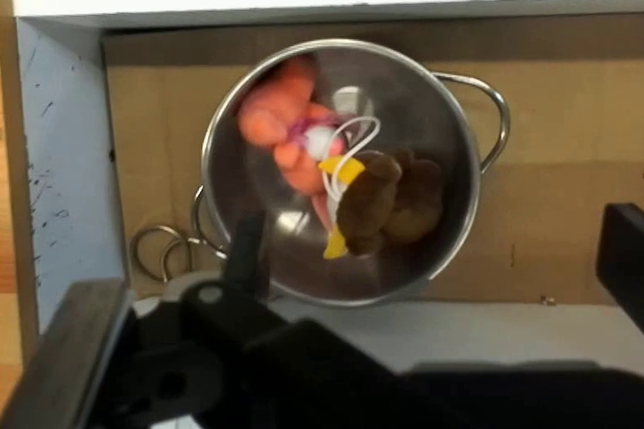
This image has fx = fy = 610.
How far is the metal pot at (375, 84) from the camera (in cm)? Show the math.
Physical size ~ 12.1 cm
Edge pixels: (209, 126), (472, 218)
Apparent size = sqrt((472 - 209)**2 + (218 - 126)**2) = 279 px
Distance from the camera = focal length * physical size / apparent size = 610 * 12.1 / 279 = 26.5 cm
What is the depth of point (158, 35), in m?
0.319
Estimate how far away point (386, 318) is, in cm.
31.3
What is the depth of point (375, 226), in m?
0.271
